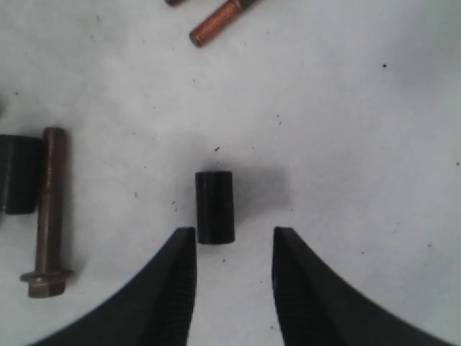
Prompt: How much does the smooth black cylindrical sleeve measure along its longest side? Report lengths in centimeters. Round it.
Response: 3

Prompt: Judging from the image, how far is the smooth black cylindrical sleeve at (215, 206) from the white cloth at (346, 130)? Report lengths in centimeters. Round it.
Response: 8

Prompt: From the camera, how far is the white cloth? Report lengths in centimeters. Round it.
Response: 19

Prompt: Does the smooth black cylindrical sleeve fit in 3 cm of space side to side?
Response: yes

